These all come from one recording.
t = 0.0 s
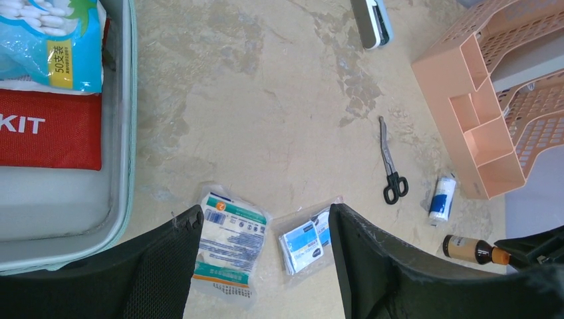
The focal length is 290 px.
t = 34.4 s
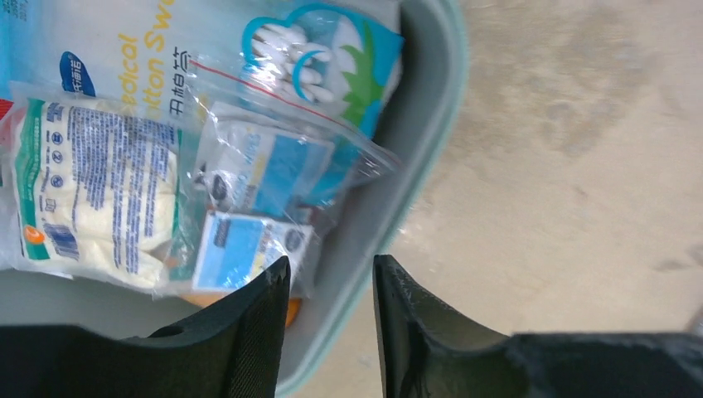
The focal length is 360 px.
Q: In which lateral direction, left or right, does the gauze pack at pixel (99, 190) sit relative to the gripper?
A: Left.
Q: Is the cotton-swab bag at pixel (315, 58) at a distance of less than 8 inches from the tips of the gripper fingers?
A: Yep.
